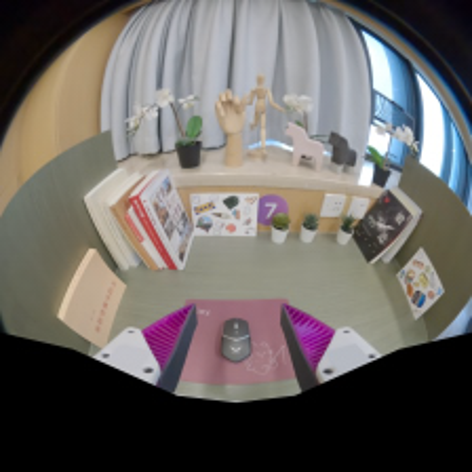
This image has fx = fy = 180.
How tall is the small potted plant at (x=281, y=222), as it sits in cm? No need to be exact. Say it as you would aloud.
Nine centimetres.

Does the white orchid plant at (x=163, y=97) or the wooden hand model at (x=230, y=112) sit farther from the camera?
The wooden hand model.

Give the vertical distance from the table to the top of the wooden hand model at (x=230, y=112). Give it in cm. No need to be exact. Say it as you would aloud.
Forty-four centimetres.

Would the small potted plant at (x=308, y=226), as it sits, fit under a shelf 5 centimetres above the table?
No.

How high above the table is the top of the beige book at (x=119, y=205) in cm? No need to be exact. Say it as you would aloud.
Twenty-four centimetres.

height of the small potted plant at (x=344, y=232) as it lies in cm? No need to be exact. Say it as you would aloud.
Nine centimetres.

